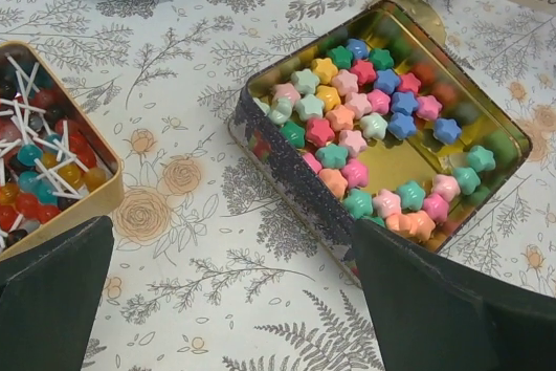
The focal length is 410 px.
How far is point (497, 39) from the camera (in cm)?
43.3
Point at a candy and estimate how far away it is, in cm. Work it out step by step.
Position in the image: (374, 126)
Opposite edges: (359, 126), (386, 126)
Size in pixels = 386 - 359 = 27 px
Actual size ~ 2.1 cm
Depth = focal length * actual size / size in pixels = 410 * 2.1 / 27 = 31.9 cm
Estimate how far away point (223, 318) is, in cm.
27.0
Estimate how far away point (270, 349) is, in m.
0.270
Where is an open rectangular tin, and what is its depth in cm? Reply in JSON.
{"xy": [275, 161], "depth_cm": 28.8}
